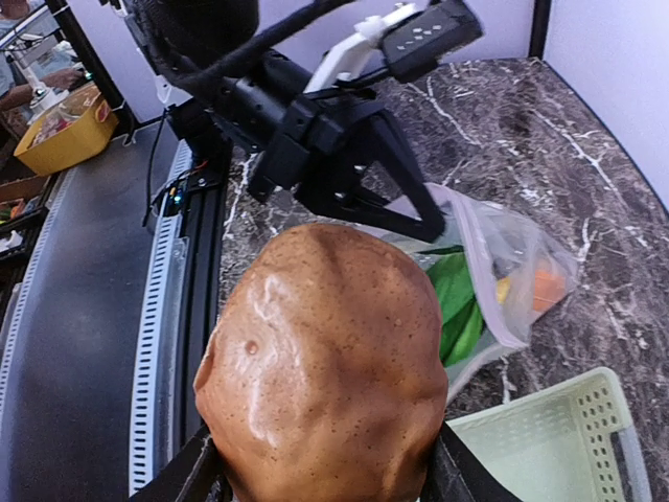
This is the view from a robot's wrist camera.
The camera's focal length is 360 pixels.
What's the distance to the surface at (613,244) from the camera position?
38.8 cm
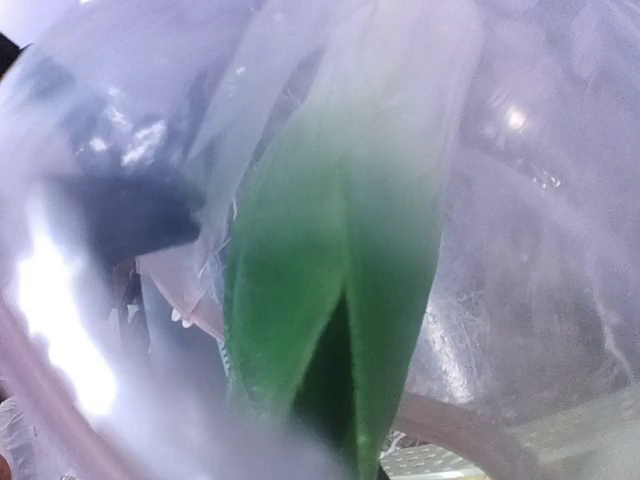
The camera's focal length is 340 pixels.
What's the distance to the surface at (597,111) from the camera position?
15.7 cm
